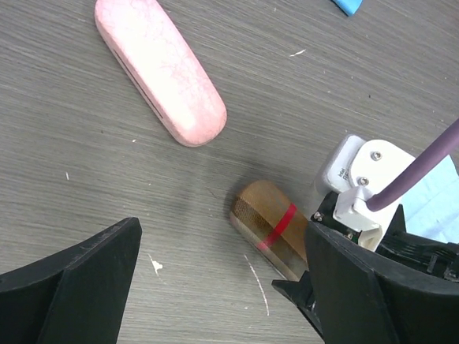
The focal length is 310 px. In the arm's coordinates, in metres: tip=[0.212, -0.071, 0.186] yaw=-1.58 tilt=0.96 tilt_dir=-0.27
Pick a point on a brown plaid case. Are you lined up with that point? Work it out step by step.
Brown plaid case: pixel (265, 216)
Going straight down, the gripper lands at: (162, 210)
Gap right in the image ≈ 0.097 m
Gap up in the image ≈ -0.005 m
Image right, in the arm's axes = (cos(yaw), sin(yaw)) = (cos(-1.58), sin(-1.58)) = (-0.009, -1.000)
Image up, in the arm's axes = (-sin(yaw), cos(yaw)) = (1.000, -0.009)
Move = gap right × image right + gap up × image up = 0.097 × (-0.009, -1.000) + (-0.005) × (1.000, -0.009) = (-0.006, -0.097) m
New position = tip + move = (0.212, -0.071) + (-0.006, -0.097) = (0.206, -0.168) m
Distance to move = √((-0.006)² + (-0.097)²) = 0.097 m
Lined up (within 0.02 m)? 0.097 ≥ 0.02, so no
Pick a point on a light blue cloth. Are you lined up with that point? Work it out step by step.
Light blue cloth: pixel (438, 215)
Going straight down, the gripper lands at: (162, 210)
Gap right in the image ≈ 0.402 m
Gap up in the image ≈ -0.008 m
Image right, in the arm's axes = (cos(yaw), sin(yaw)) = (cos(-1.58), sin(-1.58)) = (-0.009, -1.000)
Image up, in the arm's axes = (-sin(yaw), cos(yaw)) = (1.000, -0.009)
Move = gap right × image right + gap up × image up = 0.402 × (-0.009, -1.000) + (-0.008) × (1.000, -0.009) = (-0.012, -0.402) m
New position = tip + move = (0.212, -0.071) + (-0.012, -0.402) = (0.200, -0.473) m
Distance to move = √((-0.012)² + (-0.402)²) = 0.402 m
Lined up (within 0.02 m)? 0.402 ≥ 0.02, so no
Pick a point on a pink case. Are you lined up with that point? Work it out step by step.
Pink case: pixel (136, 29)
Going straight down, the gripper lands at: (162, 210)
Gap right in the image ≈ -0.032 m
Gap up in the image ≈ 0.162 m
Image right, in the arm's axes = (cos(yaw), sin(yaw)) = (cos(-1.58), sin(-1.58)) = (-0.009, -1.000)
Image up, in the arm's axes = (-sin(yaw), cos(yaw)) = (1.000, -0.009)
Move = gap right × image right + gap up × image up = -0.032 × (-0.009, -1.000) + 0.162 × (1.000, -0.009) = (0.162, 0.031) m
New position = tip + move = (0.212, -0.071) + (0.162, 0.031) = (0.374, -0.040) m
Distance to move = √(0.162² + 0.031²) = 0.165 m
Lined up (within 0.02 m)? 0.165 ≥ 0.02, so no
